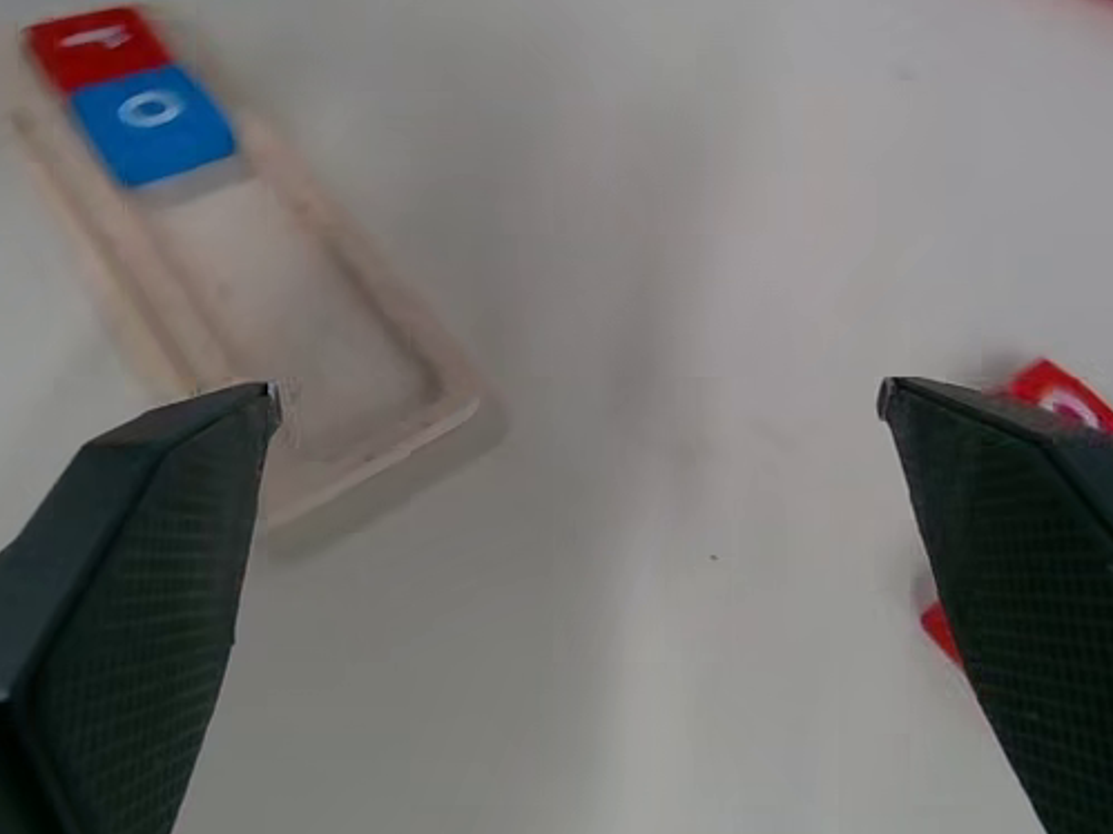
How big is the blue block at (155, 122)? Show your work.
True size ≈ 3.3 cm
Edge pixels: (93, 143), (212, 104)
Size in pixels = √((212 − 93)² + (143 − 104)²) = 125 px
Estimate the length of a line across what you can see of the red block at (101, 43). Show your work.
True size ≈ 3.3 cm
Edge pixels: (38, 62), (149, 30)
Size in pixels = √((149 − 38)² + (62 − 30)²) = 116 px
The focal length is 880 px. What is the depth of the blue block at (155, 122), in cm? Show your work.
Depth = focal length × true size / size in pixels = 880 × 3.3 / 125 = 23.2 cm
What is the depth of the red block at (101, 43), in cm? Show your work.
Depth = focal length × true size / size in pixels = 880 × 3.3 / 116 = 25.0 cm
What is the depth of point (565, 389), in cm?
20.5
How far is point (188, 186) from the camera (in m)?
0.238
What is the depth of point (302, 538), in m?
0.175
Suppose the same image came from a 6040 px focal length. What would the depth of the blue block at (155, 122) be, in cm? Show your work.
Depth = focal length × true size / size in pixels = 6040 × 3.3 / 125 = 159.5 cm
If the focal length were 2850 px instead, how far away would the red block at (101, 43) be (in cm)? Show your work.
Depth = focal length × true size / size in pixels = 2850 × 3.3 / 116 = 81.1 cm
